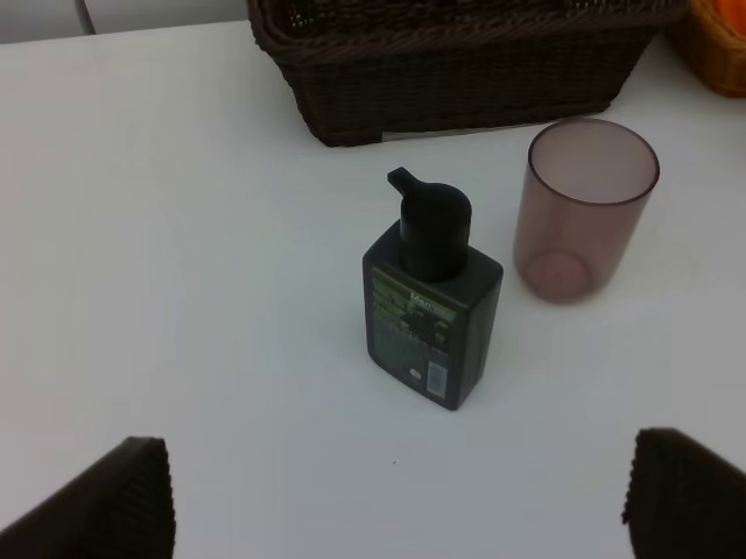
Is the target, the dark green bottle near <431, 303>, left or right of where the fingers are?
right
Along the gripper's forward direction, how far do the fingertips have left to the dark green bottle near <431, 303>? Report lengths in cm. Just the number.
19.5
